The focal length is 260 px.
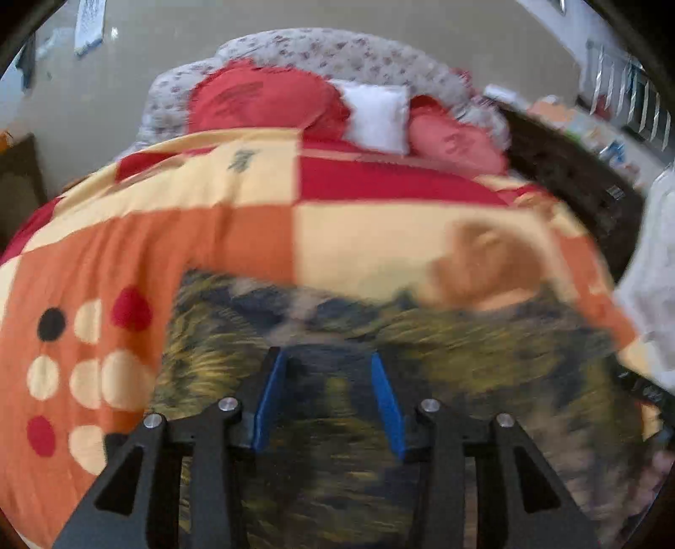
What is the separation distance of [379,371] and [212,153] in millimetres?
261

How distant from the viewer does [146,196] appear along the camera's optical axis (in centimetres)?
17.5

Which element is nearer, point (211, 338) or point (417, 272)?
point (211, 338)

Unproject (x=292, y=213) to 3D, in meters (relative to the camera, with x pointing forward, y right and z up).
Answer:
(0.177, -0.024, 0.053)

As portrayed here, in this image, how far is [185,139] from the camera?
273 millimetres

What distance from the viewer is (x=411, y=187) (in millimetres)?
225

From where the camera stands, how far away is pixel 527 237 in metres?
0.190

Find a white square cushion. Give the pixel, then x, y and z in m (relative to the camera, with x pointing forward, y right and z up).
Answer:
(375, 113), at (0.544, 0.127, 0.447)

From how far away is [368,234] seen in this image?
0.557 ft

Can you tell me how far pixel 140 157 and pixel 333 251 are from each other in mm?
306

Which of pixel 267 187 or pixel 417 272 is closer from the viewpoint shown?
pixel 417 272

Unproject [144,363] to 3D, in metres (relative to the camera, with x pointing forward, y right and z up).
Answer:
(0.109, -0.098, -0.040)

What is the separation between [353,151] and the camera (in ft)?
0.999

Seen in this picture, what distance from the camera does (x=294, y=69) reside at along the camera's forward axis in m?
0.443

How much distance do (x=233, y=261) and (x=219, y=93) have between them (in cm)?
58.2

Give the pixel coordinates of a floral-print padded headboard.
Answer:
(328, 50)

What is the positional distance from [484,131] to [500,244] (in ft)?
2.567

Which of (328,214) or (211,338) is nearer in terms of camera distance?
(211,338)

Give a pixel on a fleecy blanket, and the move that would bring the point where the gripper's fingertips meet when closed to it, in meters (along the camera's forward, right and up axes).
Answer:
[210,236], offset (0.025, -0.076, 0.069)

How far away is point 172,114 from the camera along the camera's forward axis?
1.706 ft
